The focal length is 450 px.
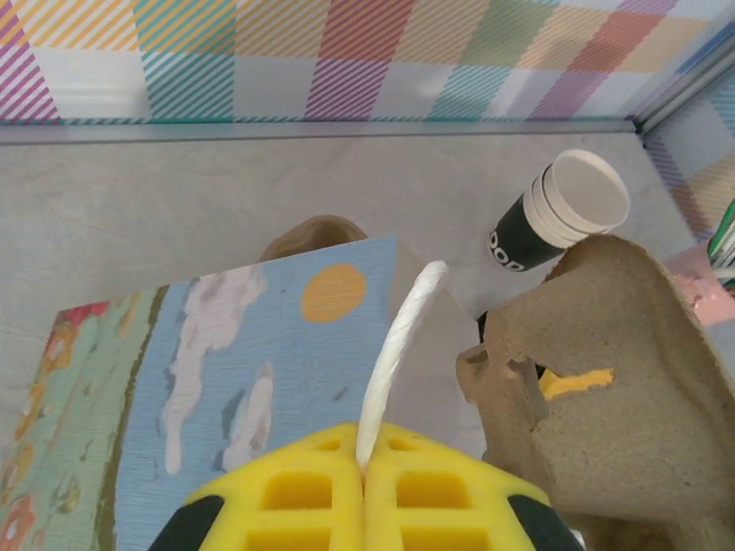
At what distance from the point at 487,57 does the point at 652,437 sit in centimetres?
54.1

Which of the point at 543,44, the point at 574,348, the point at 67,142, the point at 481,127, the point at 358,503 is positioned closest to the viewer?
the point at 358,503

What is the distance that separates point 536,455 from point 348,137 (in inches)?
19.38

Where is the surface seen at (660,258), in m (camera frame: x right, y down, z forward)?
(0.426, -0.026, 0.634)

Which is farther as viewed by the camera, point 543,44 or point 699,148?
point 699,148

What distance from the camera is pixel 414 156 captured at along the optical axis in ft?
1.881

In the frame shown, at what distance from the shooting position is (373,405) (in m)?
0.078

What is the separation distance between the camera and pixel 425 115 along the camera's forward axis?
0.617 metres

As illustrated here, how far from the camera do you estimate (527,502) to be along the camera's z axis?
6.1 centimetres

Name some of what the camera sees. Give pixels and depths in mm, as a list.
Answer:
- illustrated paper bag (265,367): 187 mm
- brown pulp cup carrier (609,392): 124 mm

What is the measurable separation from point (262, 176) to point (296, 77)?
0.117 metres

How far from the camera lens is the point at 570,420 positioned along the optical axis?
0.403ft

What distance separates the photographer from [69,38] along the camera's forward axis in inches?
15.55

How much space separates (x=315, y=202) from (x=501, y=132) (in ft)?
1.067

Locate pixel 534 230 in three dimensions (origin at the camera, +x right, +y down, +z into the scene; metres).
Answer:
(0.176, -0.048, 0.457)

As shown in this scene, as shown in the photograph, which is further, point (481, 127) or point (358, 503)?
point (481, 127)

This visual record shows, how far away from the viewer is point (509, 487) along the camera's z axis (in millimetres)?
65

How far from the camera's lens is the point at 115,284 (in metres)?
0.409
